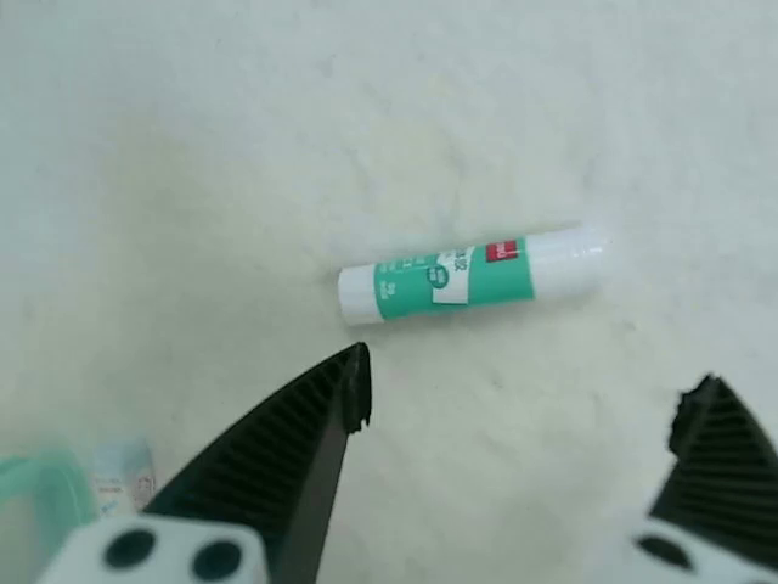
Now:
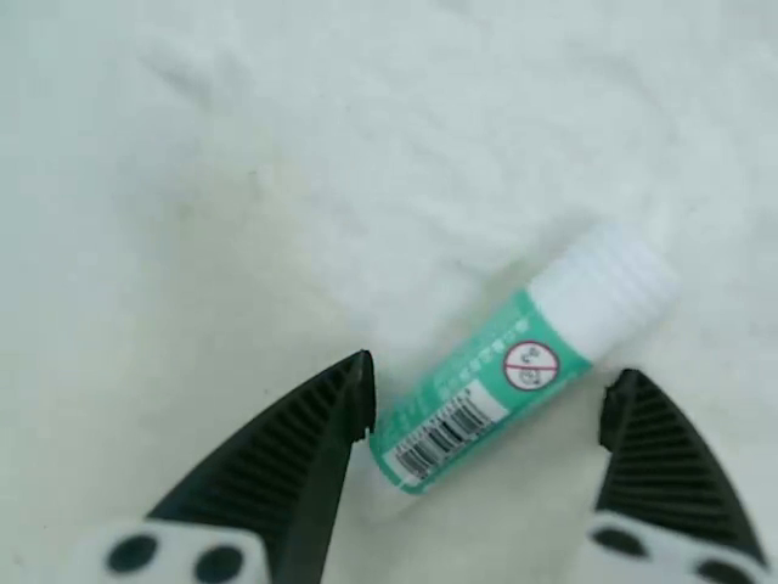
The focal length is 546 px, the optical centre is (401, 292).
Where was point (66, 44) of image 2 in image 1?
out of view
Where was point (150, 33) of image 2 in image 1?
out of view
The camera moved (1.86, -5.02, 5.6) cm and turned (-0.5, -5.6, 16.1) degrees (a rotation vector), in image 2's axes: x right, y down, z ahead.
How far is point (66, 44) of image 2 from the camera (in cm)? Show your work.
In image 1: out of view, so can't triangulate
Depth ≈ 14.8 cm
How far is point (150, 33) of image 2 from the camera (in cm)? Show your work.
In image 1: out of view, so can't triangulate
Depth ≈ 14.1 cm
